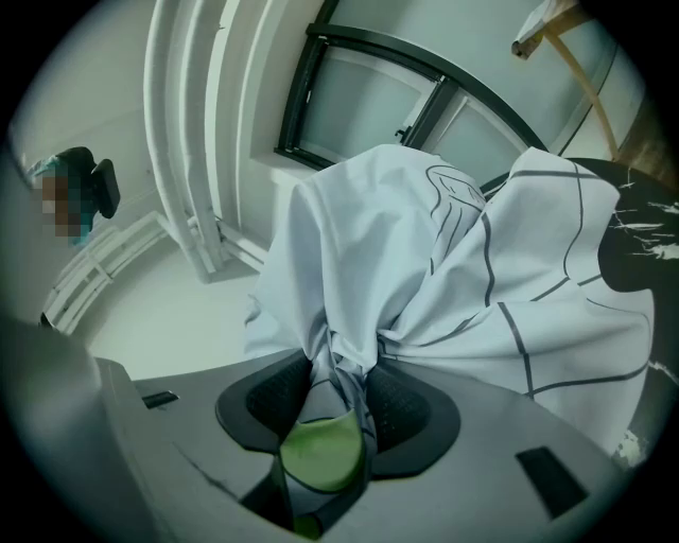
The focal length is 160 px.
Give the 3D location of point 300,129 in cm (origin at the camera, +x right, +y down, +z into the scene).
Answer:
(-27.0, -97.8, 88.8)

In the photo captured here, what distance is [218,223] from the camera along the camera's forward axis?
3.706 feet

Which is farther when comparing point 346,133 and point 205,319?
point 205,319

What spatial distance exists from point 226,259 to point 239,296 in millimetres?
449

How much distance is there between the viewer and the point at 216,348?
1.032 metres

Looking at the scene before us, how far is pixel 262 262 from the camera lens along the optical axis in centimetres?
123.3

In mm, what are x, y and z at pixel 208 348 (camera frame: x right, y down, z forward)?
(-1062, 639, 1003)

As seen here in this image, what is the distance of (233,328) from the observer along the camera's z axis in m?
1.182

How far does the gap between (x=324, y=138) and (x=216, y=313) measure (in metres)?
1.651

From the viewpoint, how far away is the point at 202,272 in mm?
1189

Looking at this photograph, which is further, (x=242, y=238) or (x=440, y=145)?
(x=242, y=238)

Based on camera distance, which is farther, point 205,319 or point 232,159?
point 205,319

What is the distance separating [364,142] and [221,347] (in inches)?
72.83

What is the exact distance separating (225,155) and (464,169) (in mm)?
1582

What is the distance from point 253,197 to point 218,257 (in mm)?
687

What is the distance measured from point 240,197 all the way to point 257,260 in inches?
21.27

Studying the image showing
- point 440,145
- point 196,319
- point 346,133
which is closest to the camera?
point 440,145

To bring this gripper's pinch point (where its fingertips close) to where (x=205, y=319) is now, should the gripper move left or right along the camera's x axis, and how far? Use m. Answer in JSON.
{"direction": "left", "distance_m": 1.161}

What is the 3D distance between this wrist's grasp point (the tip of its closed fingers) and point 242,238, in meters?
1.355

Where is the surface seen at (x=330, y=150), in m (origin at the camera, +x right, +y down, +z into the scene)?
(-0.063, -0.841, 0.967)

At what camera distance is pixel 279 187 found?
3.075ft

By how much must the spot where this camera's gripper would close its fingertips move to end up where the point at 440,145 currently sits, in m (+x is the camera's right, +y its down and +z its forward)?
(0.602, -0.782, 0.597)

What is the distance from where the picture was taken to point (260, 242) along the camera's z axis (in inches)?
54.21

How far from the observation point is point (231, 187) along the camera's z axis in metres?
1.067

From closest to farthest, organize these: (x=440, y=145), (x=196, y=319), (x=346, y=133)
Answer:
1. (x=440, y=145)
2. (x=346, y=133)
3. (x=196, y=319)

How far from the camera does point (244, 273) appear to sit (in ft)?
4.963

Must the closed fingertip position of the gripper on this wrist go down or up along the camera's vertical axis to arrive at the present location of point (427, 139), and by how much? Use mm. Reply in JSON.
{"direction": "up", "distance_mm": 813}
